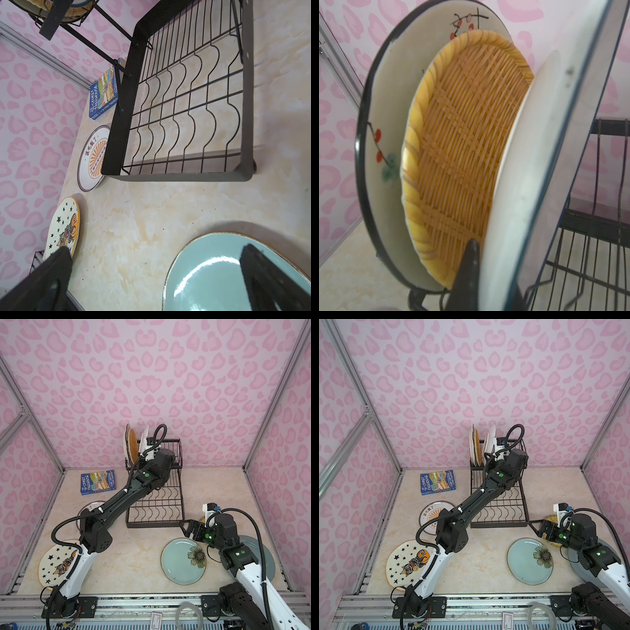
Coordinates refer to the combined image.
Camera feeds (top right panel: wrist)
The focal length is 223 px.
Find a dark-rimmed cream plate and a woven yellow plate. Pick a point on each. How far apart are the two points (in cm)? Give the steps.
Dark-rimmed cream plate: pixel (383, 118), depth ~ 10.7 cm
Woven yellow plate: pixel (466, 139), depth ~ 15.5 cm
Difference across the image ~ 3.8 cm
Depth difference = 15.5 - 10.7 = 4.8 cm
Straight-line distance = sqrt(difference across the image**2 + depth difference**2) = sqrt(3.8**2 + 4.8**2) = 6.1 cm
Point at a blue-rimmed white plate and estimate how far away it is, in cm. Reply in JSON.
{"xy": [552, 150], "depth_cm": 6.3}
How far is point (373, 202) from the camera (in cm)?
10.3
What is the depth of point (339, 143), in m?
0.582
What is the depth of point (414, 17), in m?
0.118
